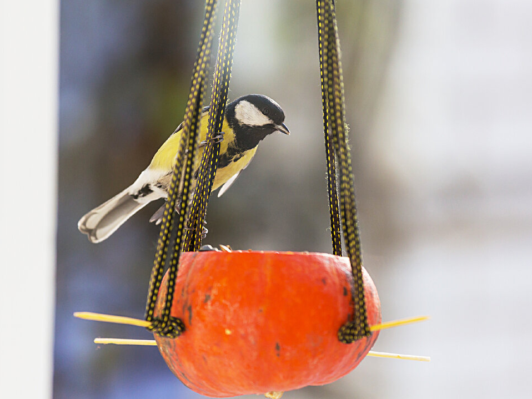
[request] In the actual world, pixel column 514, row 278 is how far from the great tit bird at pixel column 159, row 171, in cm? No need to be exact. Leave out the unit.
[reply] 37
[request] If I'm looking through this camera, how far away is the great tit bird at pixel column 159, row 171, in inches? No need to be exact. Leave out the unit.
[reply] 21
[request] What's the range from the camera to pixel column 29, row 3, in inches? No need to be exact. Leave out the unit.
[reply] 29
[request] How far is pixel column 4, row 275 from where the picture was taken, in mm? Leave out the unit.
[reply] 728
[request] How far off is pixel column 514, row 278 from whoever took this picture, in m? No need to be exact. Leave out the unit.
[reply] 0.76
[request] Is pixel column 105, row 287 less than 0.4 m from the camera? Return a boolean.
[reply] false
